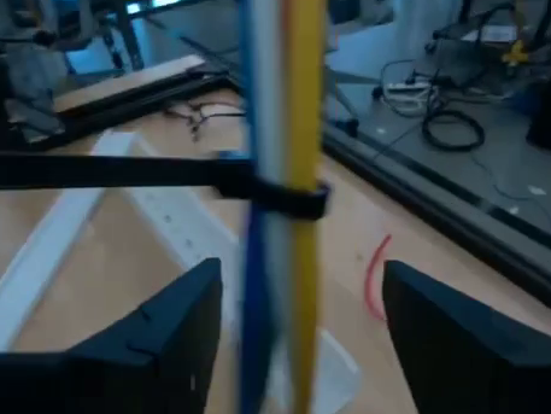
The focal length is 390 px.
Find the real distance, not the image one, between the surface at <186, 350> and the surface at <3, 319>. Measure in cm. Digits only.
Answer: 38
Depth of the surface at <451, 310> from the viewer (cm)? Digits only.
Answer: 7
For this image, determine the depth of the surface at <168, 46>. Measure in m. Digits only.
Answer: 2.69
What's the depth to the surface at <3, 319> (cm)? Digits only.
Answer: 36
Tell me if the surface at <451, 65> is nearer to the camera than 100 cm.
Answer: no
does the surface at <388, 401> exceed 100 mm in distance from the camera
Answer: yes
